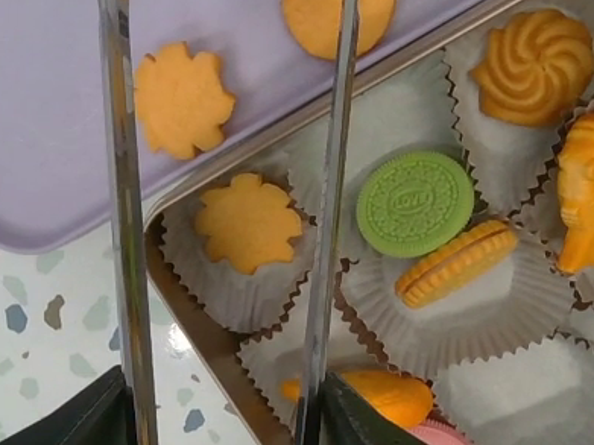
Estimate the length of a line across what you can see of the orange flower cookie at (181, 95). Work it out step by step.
Actual span ≈ 4.3 cm
Opposite edges: (163, 45), (202, 152)
Span in the image = √((202 - 163)² + (152 - 45)²) = 114 px
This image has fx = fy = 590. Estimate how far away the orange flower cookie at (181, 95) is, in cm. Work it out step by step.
Depth = focal length · actual span / span in the image = 590 · 4.3 / 114 = 22.3 cm
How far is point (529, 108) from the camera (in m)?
0.216
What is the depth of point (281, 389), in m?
0.262
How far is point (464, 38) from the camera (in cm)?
21.3
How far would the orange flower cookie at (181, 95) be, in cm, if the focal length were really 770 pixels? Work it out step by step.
Depth = focal length · actual span / span in the image = 770 · 4.3 / 114 = 29.0 cm
